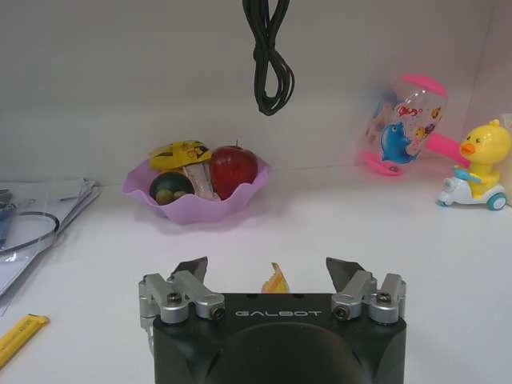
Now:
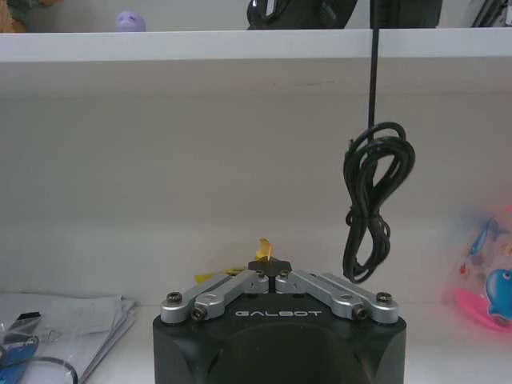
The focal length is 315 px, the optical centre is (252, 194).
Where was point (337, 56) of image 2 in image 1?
out of view
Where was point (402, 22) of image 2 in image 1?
out of view
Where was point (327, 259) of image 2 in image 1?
[261, 131]
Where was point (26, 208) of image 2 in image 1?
out of view
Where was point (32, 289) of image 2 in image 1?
out of view
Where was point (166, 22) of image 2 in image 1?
out of view
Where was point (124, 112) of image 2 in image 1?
out of view
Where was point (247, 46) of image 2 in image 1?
out of view
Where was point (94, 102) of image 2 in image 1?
out of view
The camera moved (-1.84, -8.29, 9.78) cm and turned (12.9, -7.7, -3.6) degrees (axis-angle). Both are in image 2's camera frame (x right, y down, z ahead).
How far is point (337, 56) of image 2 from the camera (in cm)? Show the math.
In image 1: out of view, so can't triangulate
Depth: about 22.1 cm
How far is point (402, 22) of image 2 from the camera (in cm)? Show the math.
In image 1: out of view, so can't triangulate
Depth: about 23.0 cm
